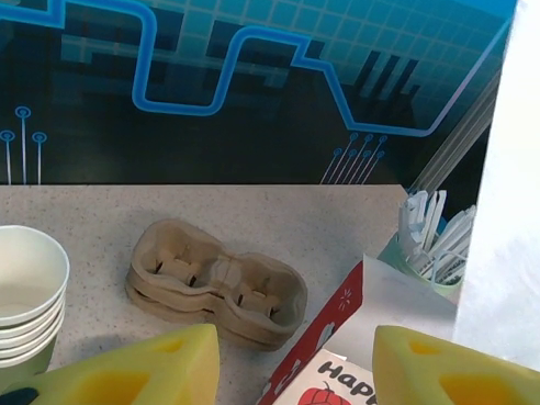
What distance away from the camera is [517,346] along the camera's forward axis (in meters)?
0.221

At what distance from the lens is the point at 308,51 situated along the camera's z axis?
62.9 centimetres

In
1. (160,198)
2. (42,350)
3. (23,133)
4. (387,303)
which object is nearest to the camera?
(387,303)

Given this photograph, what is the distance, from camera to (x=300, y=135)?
0.751m

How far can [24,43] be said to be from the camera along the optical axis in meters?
0.492

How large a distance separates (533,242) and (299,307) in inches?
14.26

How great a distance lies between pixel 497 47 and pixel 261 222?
21.19 inches

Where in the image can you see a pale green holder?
[428,251]

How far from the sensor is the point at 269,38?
59.4 centimetres

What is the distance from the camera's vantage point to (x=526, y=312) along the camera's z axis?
0.695 ft

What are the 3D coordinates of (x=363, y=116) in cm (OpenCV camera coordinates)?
(17.2, -15.7, 77.1)

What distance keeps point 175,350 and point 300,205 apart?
28.78 inches

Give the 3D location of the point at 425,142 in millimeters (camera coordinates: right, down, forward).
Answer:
(331, -128, 891)

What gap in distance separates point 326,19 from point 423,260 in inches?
14.19

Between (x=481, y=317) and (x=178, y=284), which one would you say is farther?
(x=178, y=284)

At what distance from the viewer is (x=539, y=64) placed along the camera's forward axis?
165 mm

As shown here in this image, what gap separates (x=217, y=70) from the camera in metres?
0.603

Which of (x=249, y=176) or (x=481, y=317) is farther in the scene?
(x=249, y=176)
